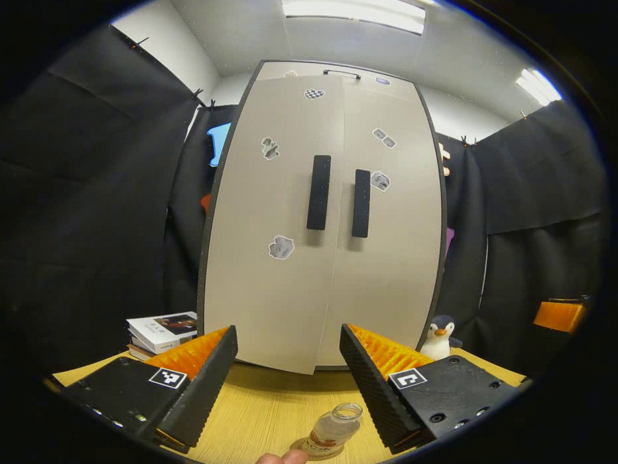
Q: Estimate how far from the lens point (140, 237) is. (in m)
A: 0.558m.
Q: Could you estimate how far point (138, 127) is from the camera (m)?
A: 0.436m.
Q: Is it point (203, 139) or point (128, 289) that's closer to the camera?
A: Point (128, 289).
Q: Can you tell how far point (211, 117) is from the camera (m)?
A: 0.683m.
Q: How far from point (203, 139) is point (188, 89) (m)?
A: 0.303m.
